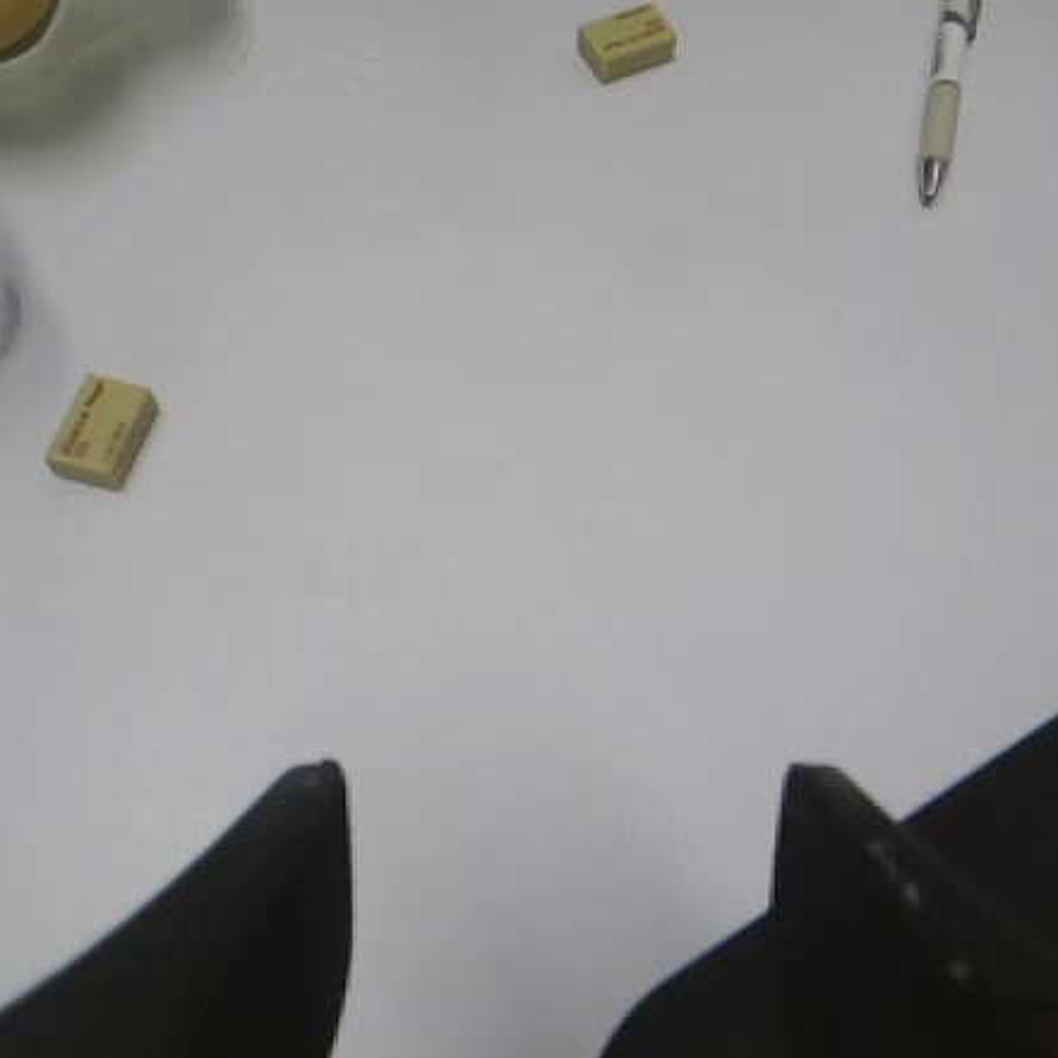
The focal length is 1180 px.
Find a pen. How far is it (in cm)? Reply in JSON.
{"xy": [944, 99], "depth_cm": 44.6}
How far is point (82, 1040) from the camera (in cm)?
7.2
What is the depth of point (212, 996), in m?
0.078
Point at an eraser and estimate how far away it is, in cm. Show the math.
Location: (106, 433)
Opposite edges: (80, 481), (129, 382)
Apparent span = sqrt((129 - 80)^2 + (481 - 382)^2) = 110 px
Real span: about 3.4 cm
Distance from the camera = focal length * real span / apparent span = 1180 * 3.4 / 110 = 36.5 cm
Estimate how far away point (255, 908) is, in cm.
8.9
